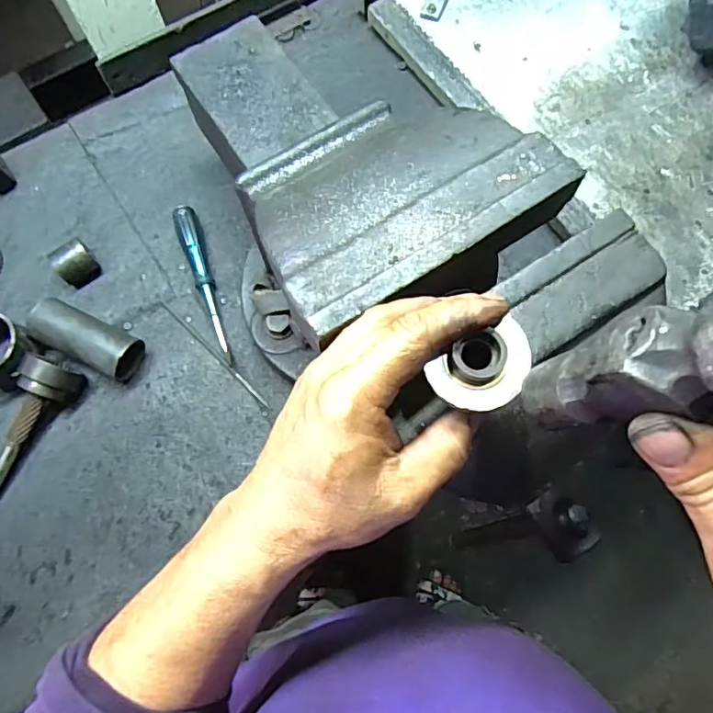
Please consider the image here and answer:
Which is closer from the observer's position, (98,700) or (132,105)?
(98,700)

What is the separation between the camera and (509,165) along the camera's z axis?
33.8 centimetres

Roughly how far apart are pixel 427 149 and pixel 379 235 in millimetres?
84

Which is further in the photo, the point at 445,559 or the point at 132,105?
the point at 445,559

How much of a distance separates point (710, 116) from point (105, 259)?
0.74 meters

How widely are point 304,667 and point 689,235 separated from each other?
58.2 cm

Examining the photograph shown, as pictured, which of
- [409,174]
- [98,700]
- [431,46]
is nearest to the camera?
[98,700]

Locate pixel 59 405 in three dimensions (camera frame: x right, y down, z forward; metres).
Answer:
(-0.317, 0.052, 0.569)

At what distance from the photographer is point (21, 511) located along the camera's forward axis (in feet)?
1.77

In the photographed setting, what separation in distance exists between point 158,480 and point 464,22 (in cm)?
66.9

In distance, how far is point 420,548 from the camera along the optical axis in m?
1.28

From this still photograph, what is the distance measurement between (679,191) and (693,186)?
0.060ft

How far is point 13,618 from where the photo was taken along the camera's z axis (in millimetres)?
516

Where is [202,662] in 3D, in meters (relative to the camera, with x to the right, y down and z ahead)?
(-0.074, 0.147, 0.255)

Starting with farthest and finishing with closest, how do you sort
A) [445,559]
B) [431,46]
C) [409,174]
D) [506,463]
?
[445,559]
[431,46]
[409,174]
[506,463]

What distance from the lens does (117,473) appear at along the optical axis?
0.55 metres

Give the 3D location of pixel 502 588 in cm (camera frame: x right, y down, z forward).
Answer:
(35.3, 56.2, 129.1)

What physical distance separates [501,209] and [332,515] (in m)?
0.21

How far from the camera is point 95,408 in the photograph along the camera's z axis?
57.7 centimetres

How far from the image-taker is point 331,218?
343mm

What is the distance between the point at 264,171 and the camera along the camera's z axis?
1.430 feet

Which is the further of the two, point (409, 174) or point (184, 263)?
point (184, 263)

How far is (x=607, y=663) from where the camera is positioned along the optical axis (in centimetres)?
125.4
